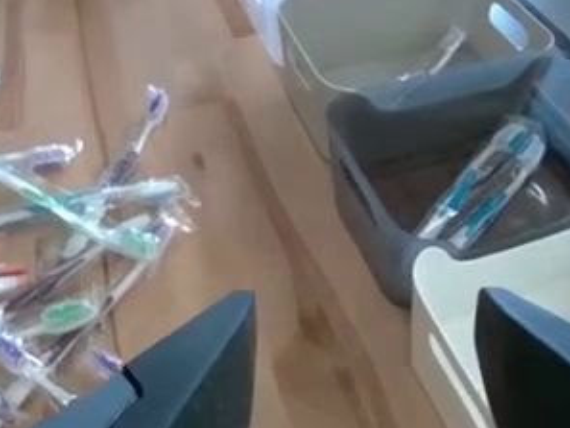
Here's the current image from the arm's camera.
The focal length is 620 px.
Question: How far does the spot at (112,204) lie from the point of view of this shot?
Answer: It's 18.2in away.

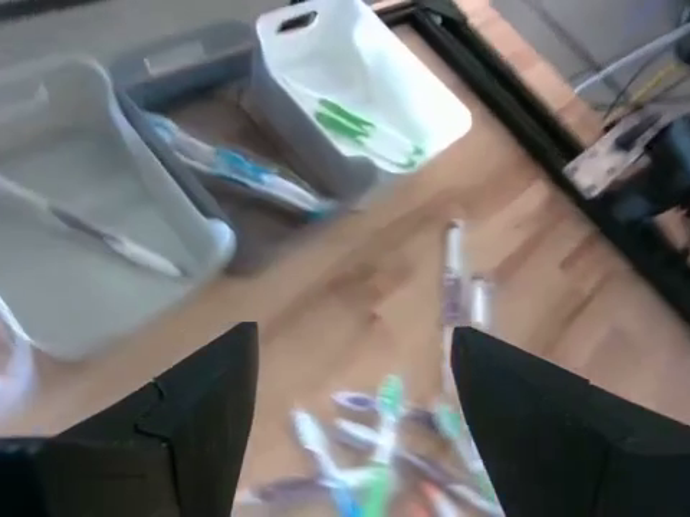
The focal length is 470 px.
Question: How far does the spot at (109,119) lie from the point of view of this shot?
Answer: It's 14.4in away.

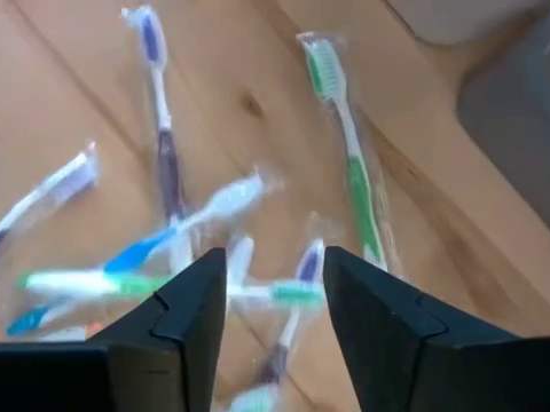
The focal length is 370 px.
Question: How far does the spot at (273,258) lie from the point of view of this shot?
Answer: It's 8.6in away.

